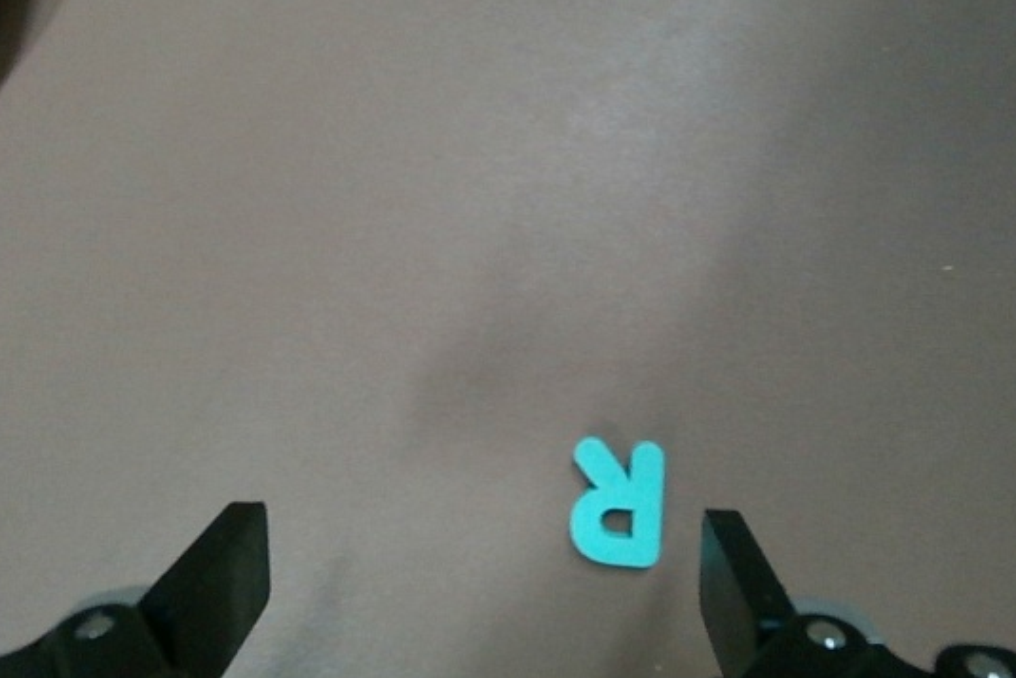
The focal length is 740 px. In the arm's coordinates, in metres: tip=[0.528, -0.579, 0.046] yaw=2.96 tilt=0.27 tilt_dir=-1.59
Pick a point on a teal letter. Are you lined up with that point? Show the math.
Teal letter: pixel (633, 490)
Spot straight below the gripper: (506, 511)
Offset right in the picture: about 0.038 m
Offset up in the picture: about 0.006 m
Picture right, in the arm's axes = (cos(yaw), sin(yaw)) = (cos(2.96), sin(2.96)) = (-0.984, 0.181)
Picture up, in the arm's axes = (-sin(yaw), cos(yaw)) = (-0.181, -0.984)
Move = offset right * picture right + offset up * picture up = 0.038 * (-0.984, 0.181) + 0.006 * (-0.181, -0.984) = (-0.038, 0.001) m
Goal = tip + move = (0.528, -0.579) + (-0.038, 0.001) = (0.490, -0.578) m
Length of the move = sqrt((-0.038)^2 + 0.001^2) = 0.038 m
Lined up (within 0.02 m)? 0.038 >= 0.02, so no
